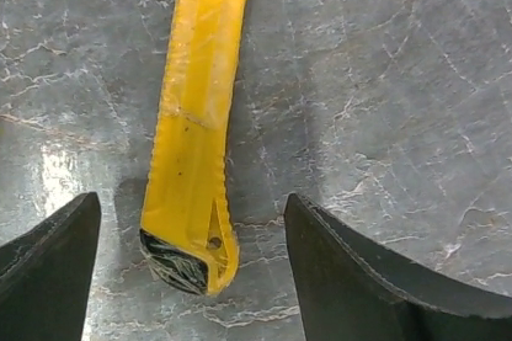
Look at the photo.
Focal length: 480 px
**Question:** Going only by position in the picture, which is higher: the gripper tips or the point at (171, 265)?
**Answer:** In the picture, the gripper tips appear higher than the point at (171, 265).

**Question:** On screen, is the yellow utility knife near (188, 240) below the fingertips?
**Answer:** Yes.

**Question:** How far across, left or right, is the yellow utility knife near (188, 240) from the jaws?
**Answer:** 0.1 cm to the left or so.

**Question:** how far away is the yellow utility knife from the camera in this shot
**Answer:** About 15.1 cm.

